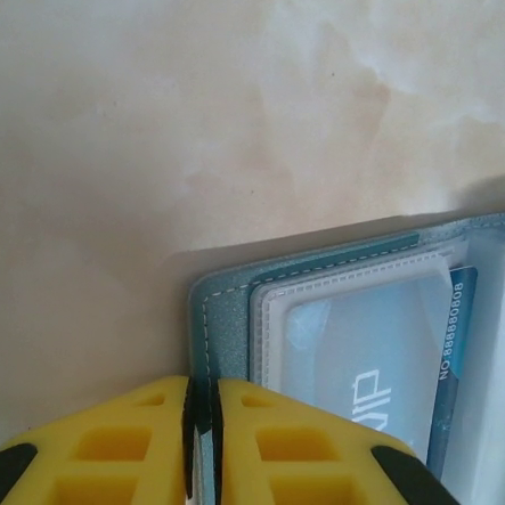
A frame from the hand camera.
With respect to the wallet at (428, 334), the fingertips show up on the left side of the frame.
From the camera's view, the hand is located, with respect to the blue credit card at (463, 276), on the left.
